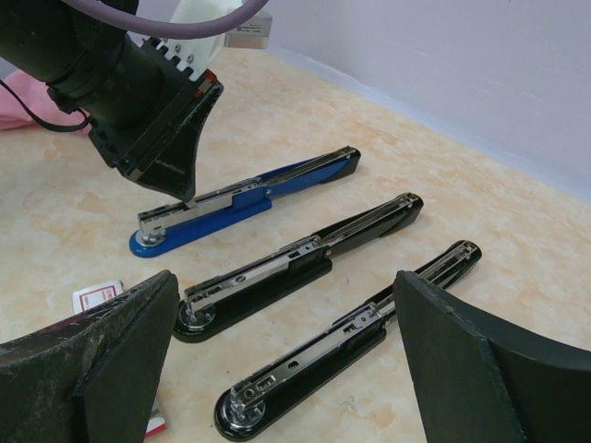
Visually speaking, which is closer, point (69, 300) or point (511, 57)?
point (69, 300)

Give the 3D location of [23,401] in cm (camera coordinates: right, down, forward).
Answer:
(-4.3, 2.9, 6.3)

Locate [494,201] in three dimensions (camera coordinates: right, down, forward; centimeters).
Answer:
(25.1, -2.5, 49.9)

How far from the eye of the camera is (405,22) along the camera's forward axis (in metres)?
0.607

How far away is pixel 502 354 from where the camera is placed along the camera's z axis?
75 millimetres

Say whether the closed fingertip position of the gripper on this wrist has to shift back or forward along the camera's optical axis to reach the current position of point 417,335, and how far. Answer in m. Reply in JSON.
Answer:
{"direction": "back", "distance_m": 0.026}

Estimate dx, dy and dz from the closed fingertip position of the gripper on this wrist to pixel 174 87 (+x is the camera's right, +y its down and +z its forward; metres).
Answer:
(-0.080, -0.113, 0.124)

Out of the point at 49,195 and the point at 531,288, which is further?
the point at 49,195

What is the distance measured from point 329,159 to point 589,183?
0.366 meters

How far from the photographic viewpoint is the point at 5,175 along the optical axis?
442 mm

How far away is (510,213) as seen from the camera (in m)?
0.483

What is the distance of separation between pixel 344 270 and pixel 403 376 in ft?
0.369

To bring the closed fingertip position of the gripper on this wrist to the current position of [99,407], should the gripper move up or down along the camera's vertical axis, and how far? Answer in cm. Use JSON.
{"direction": "down", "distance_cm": 2.0}

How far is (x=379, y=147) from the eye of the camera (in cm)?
56.6

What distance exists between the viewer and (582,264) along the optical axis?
430mm

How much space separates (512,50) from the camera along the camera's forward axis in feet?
1.730

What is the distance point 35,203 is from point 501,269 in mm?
490

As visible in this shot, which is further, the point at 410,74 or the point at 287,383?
the point at 410,74

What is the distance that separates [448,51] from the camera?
58.4 centimetres

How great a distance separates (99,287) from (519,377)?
0.330 meters

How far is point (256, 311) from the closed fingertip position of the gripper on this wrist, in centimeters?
20.5

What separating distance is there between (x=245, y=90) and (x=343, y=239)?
37.5 centimetres

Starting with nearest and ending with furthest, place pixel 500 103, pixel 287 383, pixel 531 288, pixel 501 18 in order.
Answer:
1. pixel 287 383
2. pixel 531 288
3. pixel 501 18
4. pixel 500 103

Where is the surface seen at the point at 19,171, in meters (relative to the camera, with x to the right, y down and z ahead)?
(-0.311, -0.057, 0.449)

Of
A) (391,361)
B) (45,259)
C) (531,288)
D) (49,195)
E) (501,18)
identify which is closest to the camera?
(391,361)

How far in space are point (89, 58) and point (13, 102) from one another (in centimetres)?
34.0

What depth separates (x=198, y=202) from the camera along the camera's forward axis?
398 mm
